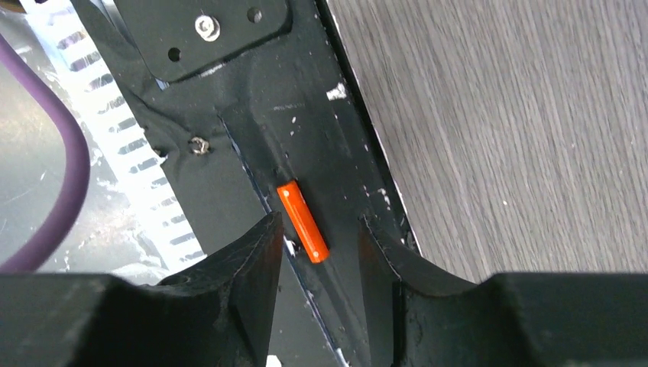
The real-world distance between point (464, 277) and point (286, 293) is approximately 95 mm.
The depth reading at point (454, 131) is 155 mm.
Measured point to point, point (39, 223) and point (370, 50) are 198 mm apart.
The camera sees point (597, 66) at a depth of 143 mm.
